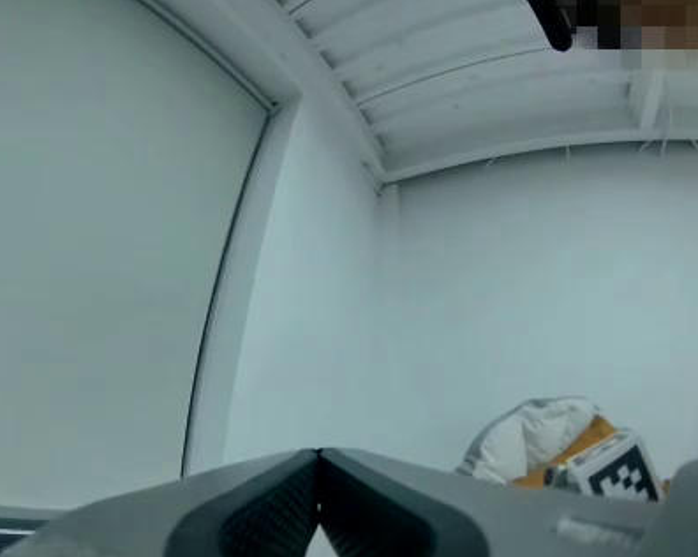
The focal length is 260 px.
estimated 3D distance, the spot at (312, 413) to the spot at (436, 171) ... 77 inches
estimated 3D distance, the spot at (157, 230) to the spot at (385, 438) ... 62 inches
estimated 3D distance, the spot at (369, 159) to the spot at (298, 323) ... 56 inches
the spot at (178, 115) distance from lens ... 34 inches
